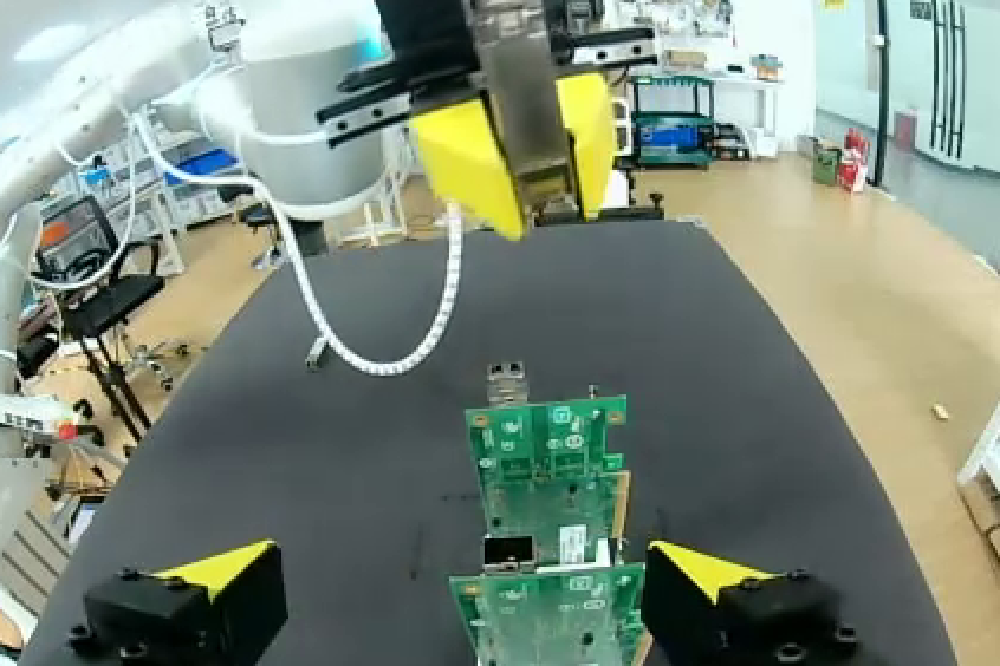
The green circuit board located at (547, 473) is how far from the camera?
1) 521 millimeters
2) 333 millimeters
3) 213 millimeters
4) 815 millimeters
3
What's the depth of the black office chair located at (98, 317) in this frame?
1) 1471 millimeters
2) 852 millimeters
1
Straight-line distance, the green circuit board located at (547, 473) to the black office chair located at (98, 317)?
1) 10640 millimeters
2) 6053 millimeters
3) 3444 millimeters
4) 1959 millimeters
4
